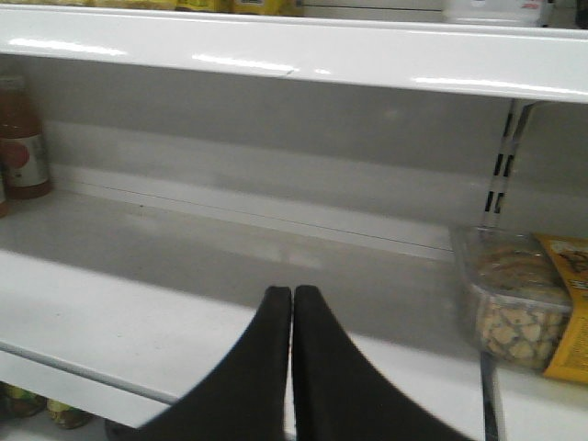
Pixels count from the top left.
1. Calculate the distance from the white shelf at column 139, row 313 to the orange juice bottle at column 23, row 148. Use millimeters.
I'd say 414 mm.
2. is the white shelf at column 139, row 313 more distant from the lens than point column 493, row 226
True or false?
false
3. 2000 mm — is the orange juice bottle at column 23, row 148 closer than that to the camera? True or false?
true
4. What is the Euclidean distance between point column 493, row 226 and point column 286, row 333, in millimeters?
Roughly 554 mm.
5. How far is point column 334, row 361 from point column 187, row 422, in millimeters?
~29 mm
